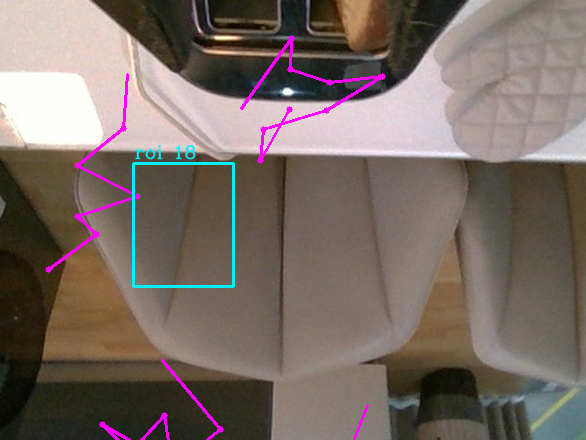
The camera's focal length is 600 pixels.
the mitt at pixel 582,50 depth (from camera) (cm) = 51.3
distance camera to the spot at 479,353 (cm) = 84.9
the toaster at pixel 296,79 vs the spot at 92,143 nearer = toaster at pixel 296,79
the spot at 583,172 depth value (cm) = 91.0
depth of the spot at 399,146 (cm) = 69.4
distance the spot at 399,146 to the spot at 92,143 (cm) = 35.4
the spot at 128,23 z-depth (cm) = 8.6
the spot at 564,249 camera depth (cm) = 87.9
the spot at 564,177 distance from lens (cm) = 90.9
